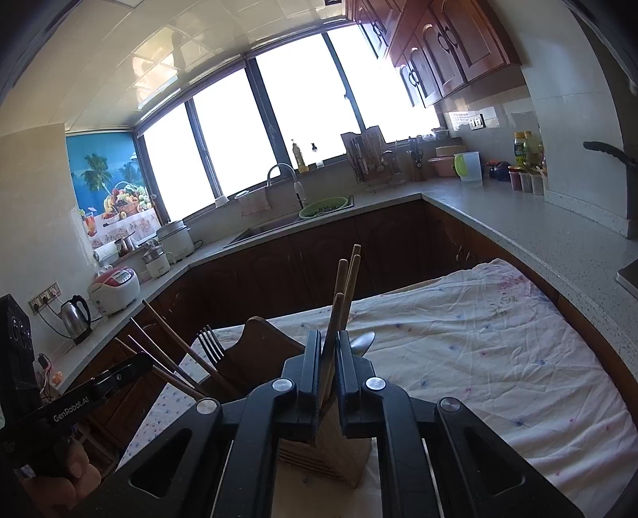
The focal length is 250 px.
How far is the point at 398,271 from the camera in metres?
1.278

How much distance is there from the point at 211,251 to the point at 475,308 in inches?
59.62

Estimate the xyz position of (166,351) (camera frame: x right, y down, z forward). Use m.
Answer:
(-0.830, 0.409, 1.058)

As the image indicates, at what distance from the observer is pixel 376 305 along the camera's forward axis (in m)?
0.466

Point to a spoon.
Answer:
[363, 343]

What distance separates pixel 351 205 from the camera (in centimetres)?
125.3

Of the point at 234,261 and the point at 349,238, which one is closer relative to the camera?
the point at 349,238

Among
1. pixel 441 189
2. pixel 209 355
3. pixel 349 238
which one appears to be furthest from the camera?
pixel 349 238

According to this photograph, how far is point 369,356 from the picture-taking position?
365 millimetres

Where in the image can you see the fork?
(211, 339)

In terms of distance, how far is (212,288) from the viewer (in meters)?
1.453

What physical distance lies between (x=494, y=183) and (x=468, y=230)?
1.586 ft

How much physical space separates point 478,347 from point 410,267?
3.301ft

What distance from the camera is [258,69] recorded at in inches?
56.48

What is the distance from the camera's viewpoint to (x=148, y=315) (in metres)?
1.006

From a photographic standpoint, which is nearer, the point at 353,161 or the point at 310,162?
the point at 353,161

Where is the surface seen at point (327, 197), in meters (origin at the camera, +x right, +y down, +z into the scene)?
(0.023, -0.533, 1.654)

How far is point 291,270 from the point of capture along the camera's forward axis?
4.412ft

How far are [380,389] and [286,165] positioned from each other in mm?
1738
